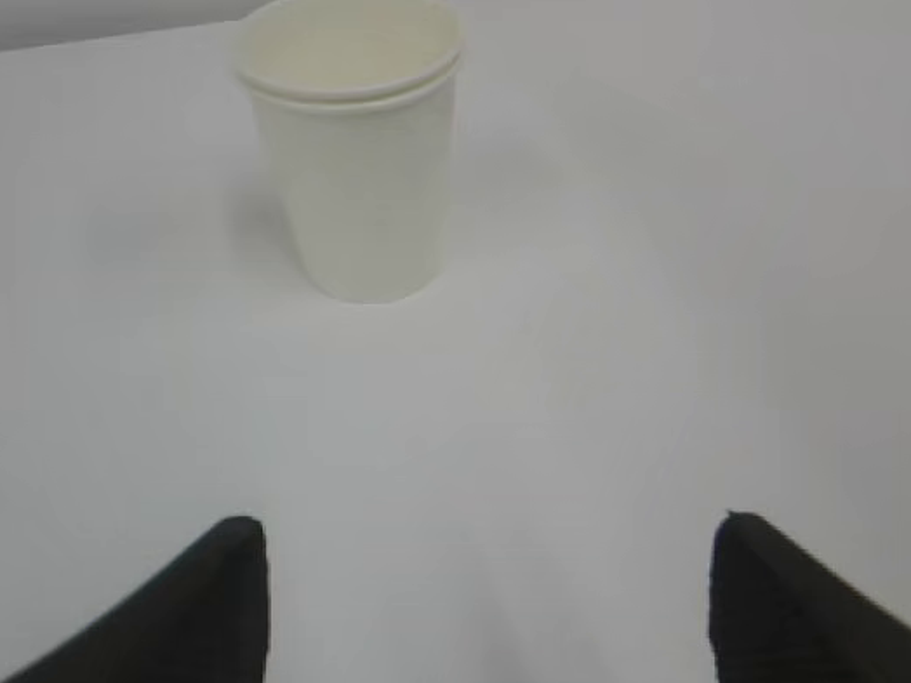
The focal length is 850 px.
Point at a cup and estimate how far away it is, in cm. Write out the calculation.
Pixel: (362, 155)
Edges: (260, 134), (449, 152)
Apparent size = √((449 - 260)² + (152 - 134)²) = 190 px
Real size ≈ 6.1 cm
Distance from the camera = focal length × real size / apparent size = 850 × 6.1 / 190 = 27.3 cm
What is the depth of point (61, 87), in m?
0.424
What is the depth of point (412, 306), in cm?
31.1
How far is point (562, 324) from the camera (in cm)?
30.4
